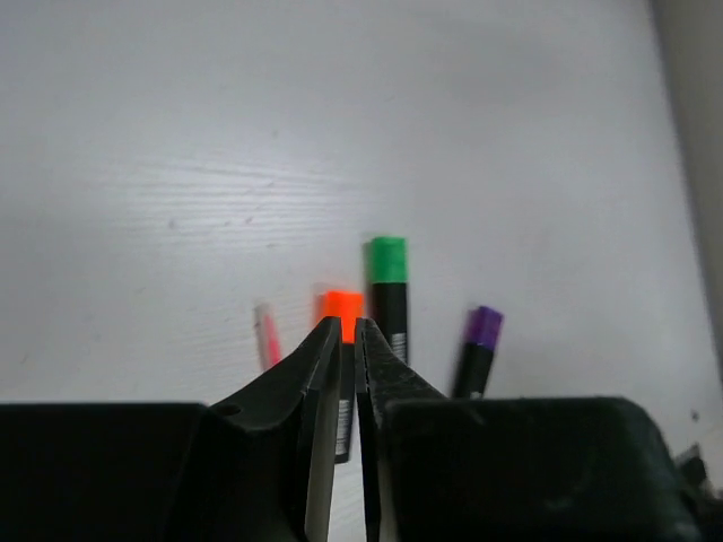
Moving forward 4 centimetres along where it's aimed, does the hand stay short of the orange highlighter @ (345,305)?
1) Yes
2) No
1)

